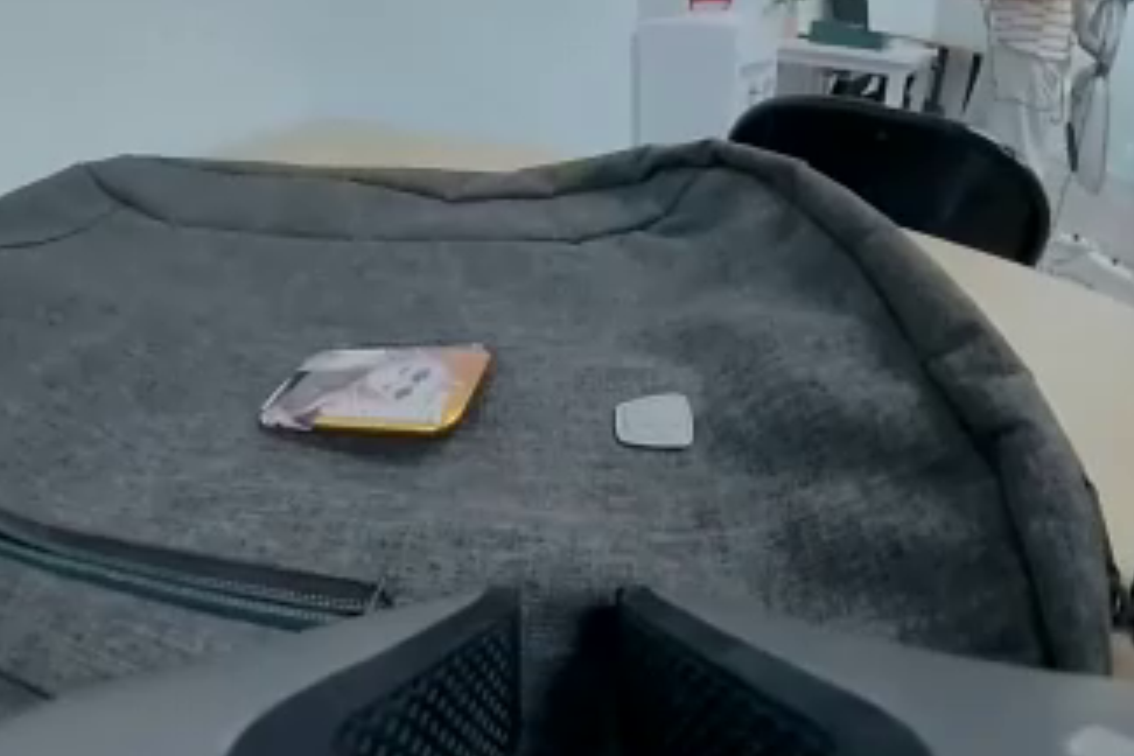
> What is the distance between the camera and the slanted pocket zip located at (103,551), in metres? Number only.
0.085
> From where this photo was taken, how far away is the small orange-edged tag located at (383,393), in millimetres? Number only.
143
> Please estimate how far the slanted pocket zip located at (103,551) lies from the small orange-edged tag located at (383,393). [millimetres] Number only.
79
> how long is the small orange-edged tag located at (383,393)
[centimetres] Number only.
5.6
